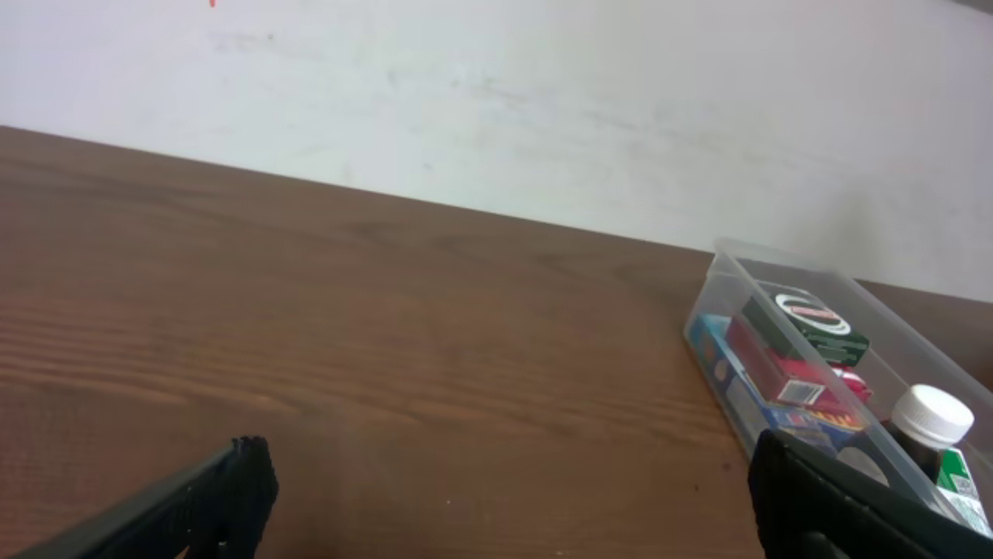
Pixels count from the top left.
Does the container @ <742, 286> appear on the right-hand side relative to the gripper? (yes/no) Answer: Yes
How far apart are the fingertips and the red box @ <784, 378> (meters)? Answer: 0.344m
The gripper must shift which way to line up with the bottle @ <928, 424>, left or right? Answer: Right
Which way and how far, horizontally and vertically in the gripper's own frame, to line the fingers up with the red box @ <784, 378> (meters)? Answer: Right: 0.209m, then down: 0.153m
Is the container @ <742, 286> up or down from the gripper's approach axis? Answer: Down
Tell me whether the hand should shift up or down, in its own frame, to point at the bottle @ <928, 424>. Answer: Down
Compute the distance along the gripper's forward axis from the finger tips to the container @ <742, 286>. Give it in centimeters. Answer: 29.5cm
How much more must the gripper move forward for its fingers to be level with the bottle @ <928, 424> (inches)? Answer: 5.3in
